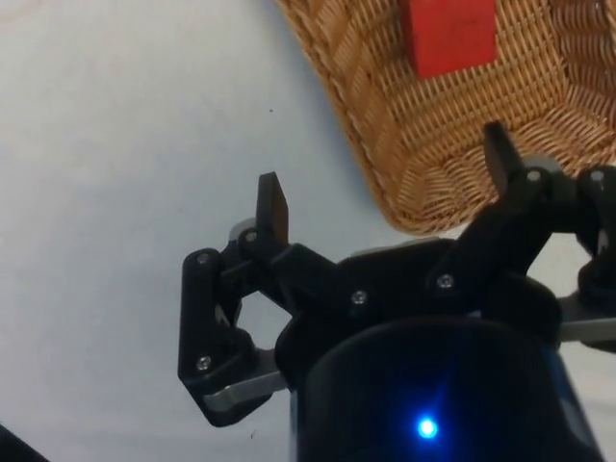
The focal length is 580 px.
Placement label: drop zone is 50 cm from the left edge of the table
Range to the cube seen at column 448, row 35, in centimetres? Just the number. 36.0
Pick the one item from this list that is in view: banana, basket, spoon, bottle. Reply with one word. Basket
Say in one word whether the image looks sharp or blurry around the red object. Blurry
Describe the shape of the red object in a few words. Block-like with straight edges
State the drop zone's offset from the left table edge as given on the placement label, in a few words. 50 cm
